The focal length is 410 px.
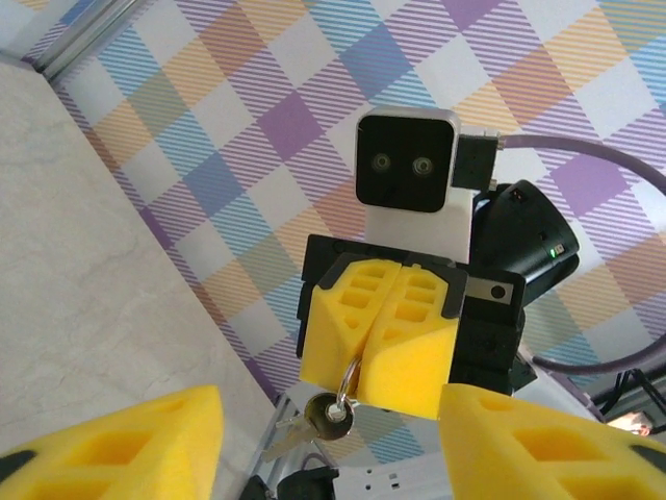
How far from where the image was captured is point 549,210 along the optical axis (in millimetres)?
233

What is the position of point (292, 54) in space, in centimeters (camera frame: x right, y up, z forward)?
(-5.7, 33.0, 68.2)

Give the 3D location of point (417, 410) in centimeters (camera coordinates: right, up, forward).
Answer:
(2.7, -4.7, 12.0)

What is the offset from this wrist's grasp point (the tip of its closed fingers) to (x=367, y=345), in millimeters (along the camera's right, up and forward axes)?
(11, 9, 22)

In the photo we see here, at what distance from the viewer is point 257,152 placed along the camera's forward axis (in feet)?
2.359

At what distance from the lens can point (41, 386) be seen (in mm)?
393

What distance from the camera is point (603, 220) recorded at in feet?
2.148

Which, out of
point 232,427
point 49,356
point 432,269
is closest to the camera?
point 432,269

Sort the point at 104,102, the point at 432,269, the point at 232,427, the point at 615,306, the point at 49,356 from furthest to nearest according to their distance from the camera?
1. the point at 104,102
2. the point at 615,306
3. the point at 232,427
4. the point at 49,356
5. the point at 432,269

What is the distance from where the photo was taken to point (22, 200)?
19.72 inches

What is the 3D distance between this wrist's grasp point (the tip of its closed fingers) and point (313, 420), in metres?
0.025

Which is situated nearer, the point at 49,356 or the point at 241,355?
the point at 49,356

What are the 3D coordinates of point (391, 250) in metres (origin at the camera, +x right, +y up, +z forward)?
(0.029, 0.000, 0.184)

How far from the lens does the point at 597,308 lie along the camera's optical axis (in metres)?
0.681

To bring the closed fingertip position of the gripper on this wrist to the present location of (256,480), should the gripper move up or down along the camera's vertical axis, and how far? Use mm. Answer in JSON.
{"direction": "down", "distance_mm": 287}

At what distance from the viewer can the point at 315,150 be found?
703 millimetres

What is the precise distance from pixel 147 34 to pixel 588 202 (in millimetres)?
801

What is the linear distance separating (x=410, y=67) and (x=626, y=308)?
0.537 m

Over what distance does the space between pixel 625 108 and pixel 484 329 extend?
638 millimetres

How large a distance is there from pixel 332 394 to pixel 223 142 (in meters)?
0.678

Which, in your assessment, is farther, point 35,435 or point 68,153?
point 68,153

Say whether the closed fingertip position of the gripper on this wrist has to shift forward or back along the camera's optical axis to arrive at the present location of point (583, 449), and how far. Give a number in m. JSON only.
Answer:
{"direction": "back", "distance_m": 0.026}

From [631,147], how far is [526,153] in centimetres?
15.4

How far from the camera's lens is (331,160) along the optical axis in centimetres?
70.2

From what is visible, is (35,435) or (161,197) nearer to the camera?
(35,435)

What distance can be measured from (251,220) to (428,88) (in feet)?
1.229

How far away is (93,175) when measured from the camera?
2.140 feet
